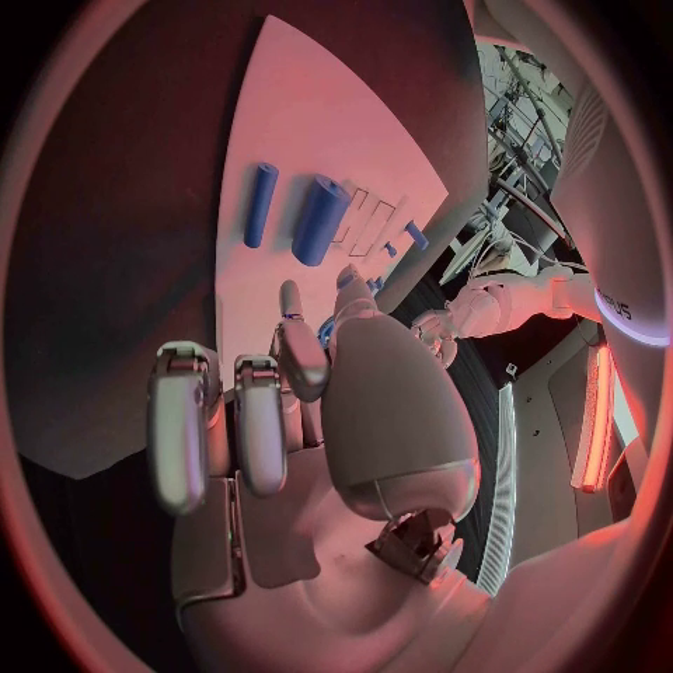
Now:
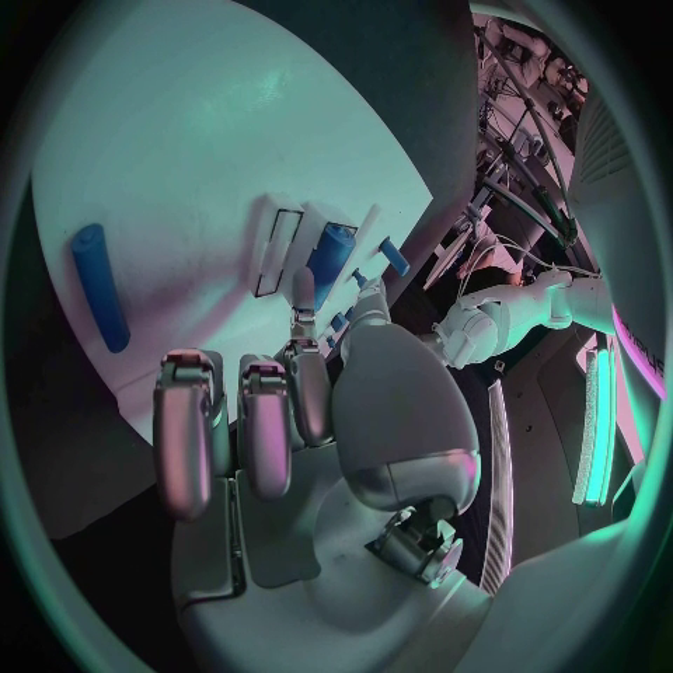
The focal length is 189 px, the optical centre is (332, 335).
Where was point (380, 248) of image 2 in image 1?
[406, 228]
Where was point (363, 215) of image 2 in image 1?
[397, 200]
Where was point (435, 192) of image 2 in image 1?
[450, 189]
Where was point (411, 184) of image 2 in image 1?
[431, 181]
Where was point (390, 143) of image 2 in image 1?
[418, 154]
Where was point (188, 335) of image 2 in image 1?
[281, 260]
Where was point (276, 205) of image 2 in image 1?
[356, 185]
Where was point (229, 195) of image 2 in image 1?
[332, 174]
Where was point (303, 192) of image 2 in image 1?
[367, 181]
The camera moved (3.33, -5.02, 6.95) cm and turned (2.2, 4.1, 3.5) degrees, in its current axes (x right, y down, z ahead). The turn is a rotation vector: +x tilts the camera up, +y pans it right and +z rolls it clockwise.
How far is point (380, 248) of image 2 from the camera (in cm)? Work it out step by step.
In image 1: (406, 228)
Lens distortion: too large to triangulate
Depth by eye ≈ 22.5 cm
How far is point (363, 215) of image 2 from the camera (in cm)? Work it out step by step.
In image 1: (397, 200)
Lens distortion: too large to triangulate
Depth by eye ≈ 16.3 cm
